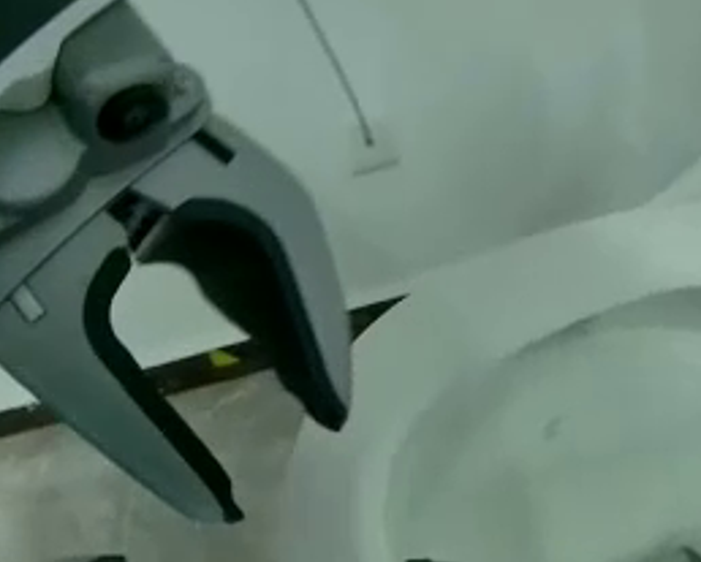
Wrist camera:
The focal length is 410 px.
Depth of the point at <533, 185> minus depth of the point at <55, 158>? Report lengths in centimeters. Return JSON. -> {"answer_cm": 73}
Give me the depth of the point at <533, 191>. Report lengths in centimeters. Return JSON. -> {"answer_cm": 83}
From where the camera is, is the point at <349, 283> the more distant one compared to the point at <164, 465>? Return JSON. -> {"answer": true}
distance from camera to the point at <319, 400>? Report lengths in centimeters. Return JSON. -> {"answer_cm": 15}
The point at <544, 63> — depth? Report lengths in centimeters. Return JSON. -> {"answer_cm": 71}
